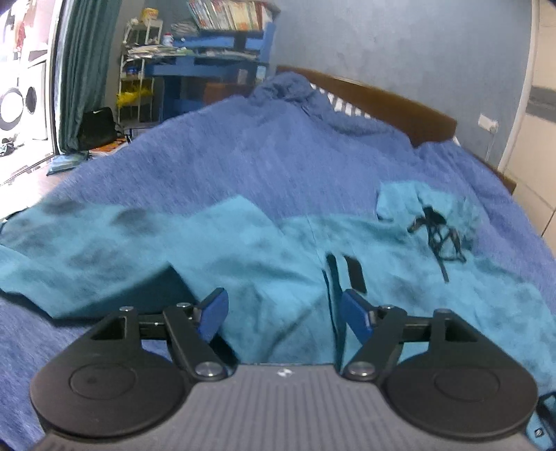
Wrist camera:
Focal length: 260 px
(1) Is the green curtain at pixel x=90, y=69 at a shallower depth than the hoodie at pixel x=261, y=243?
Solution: no
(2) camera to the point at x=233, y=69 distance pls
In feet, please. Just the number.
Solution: 5.2
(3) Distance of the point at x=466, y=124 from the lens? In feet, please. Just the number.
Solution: 5.7
